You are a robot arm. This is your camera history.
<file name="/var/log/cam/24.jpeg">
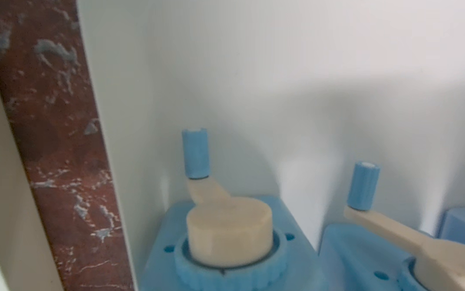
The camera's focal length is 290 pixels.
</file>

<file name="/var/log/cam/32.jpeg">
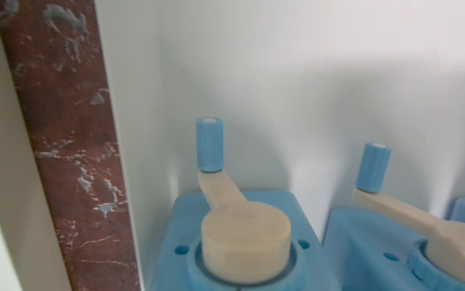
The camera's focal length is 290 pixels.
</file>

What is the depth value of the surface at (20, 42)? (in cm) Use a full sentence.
The distance between the lens and the surface at (20, 42) is 13.1 centimetres.

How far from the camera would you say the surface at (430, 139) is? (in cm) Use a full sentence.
The range from the camera to the surface at (430, 139) is 14.4 centimetres.

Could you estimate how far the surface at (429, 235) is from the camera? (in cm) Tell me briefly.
The depth at the surface at (429, 235) is 9.5 centimetres.

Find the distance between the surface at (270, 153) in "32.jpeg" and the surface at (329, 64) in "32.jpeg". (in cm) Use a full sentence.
The 3D distance between the surface at (270, 153) in "32.jpeg" and the surface at (329, 64) in "32.jpeg" comes to 4.6 centimetres.

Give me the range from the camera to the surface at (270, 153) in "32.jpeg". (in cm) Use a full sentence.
Relative to the camera, the surface at (270, 153) in "32.jpeg" sits at a depth of 14.1 centimetres.

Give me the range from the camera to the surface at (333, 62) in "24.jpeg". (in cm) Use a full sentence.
The depth at the surface at (333, 62) in "24.jpeg" is 13.6 centimetres.

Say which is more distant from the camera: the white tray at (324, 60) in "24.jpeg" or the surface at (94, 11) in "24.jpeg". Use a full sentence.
Of the white tray at (324, 60) in "24.jpeg" and the surface at (94, 11) in "24.jpeg", the more distant from the viewpoint is the white tray at (324, 60) in "24.jpeg".

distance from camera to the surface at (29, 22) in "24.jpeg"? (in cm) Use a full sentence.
The range from the camera to the surface at (29, 22) in "24.jpeg" is 12.9 centimetres.

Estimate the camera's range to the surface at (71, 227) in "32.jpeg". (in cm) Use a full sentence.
The camera is separated from the surface at (71, 227) in "32.jpeg" by 14.6 centimetres.

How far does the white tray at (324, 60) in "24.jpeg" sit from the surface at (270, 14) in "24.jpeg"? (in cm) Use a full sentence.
Measured in 3D, the distance from the surface at (270, 14) in "24.jpeg" to the white tray at (324, 60) in "24.jpeg" is 3.0 centimetres.

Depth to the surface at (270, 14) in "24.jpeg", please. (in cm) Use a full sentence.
Relative to the camera, the surface at (270, 14) in "24.jpeg" sits at a depth of 13.1 centimetres.

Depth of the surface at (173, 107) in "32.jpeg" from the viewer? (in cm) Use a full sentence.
Judging by eye, the surface at (173, 107) in "32.jpeg" is 13.6 centimetres from the camera.

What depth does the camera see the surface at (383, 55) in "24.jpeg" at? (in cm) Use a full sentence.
The estimated depth of the surface at (383, 55) in "24.jpeg" from the camera is 13.7 centimetres.

